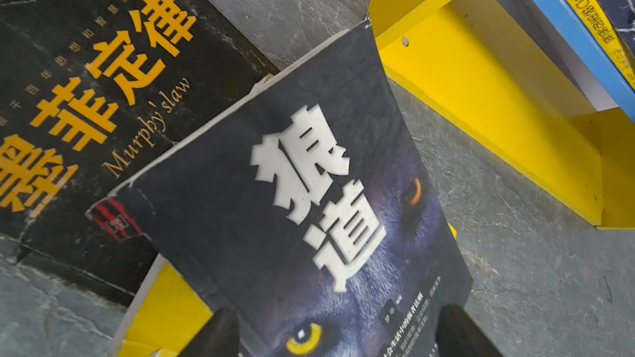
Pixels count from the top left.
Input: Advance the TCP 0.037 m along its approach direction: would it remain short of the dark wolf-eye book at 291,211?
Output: yep
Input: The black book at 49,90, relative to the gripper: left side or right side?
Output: Relative to my fingers, the black book at 49,90 is on my left.
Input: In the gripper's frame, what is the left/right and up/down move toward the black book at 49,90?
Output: The in-plane displacement from the gripper axis to the black book at 49,90 amounts to 12.5 cm left and 4.6 cm up.
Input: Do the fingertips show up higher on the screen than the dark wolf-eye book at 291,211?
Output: Nope.
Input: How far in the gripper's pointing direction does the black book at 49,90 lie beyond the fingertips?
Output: The fingertips would come level with the black book at 49,90 after a forward move of 7.6 cm.
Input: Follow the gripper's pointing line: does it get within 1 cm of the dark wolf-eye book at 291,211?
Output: nope
